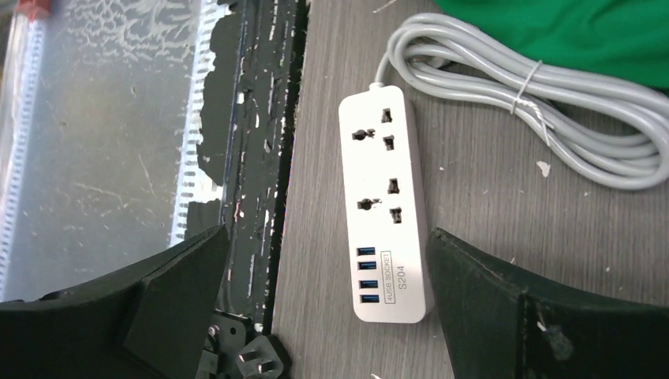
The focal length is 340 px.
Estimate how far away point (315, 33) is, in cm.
30.4
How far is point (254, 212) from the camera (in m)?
0.31
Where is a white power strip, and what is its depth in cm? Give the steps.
Pixel: (386, 221)
Edges: (376, 86), (394, 322)
Apparent size = √((394 - 376)² + (322 - 86)²) = 237 px
True size ≈ 15.8 cm
Depth = focal length · true size / apparent size = 340 · 15.8 / 237 = 22.7 cm
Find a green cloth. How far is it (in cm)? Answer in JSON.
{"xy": [596, 35], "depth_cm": 18.5}
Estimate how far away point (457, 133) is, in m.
0.24
